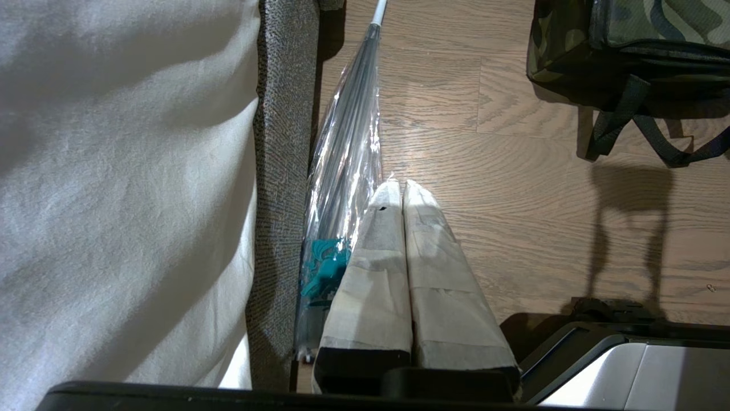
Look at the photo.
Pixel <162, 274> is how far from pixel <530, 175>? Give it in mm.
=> 580 mm
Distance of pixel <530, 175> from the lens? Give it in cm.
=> 60.8 cm
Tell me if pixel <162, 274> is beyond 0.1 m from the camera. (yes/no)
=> yes
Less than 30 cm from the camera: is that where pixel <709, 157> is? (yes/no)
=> no
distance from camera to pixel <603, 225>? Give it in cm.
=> 60.0 cm
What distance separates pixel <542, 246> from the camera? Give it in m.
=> 0.602 m
